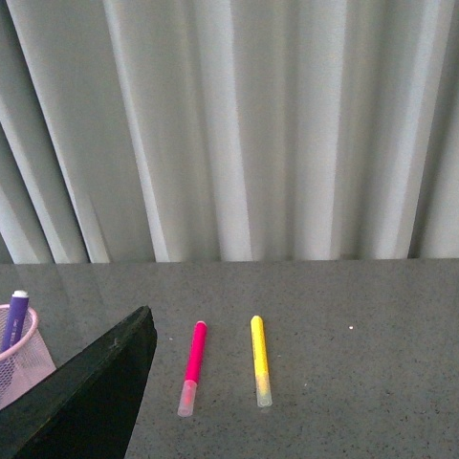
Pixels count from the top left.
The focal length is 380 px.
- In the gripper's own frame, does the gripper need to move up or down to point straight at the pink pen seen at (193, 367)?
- down
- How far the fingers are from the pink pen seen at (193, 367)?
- 38 cm
